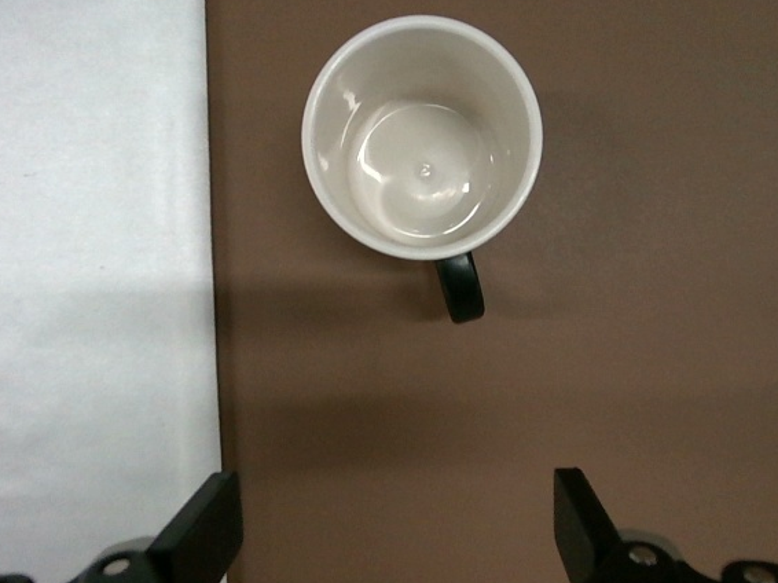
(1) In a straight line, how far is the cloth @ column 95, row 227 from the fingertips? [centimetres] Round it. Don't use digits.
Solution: Twenty-four centimetres.
